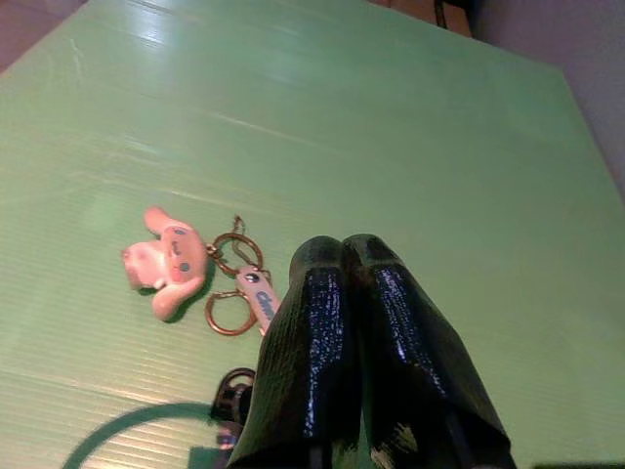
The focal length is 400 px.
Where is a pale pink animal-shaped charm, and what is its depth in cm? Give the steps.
Pixel: (168, 264)
Edges: (135, 287), (193, 228)
Span in the image = sqrt((193 - 135)**2 + (287 - 228)**2) = 83 px
Physical span ~ 3.7 cm
Distance from the camera = focal length * physical span / span in the image = 400 * 3.7 / 83 = 17.8 cm
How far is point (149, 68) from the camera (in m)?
0.27
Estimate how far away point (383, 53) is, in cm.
36.9
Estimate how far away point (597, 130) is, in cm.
38.7
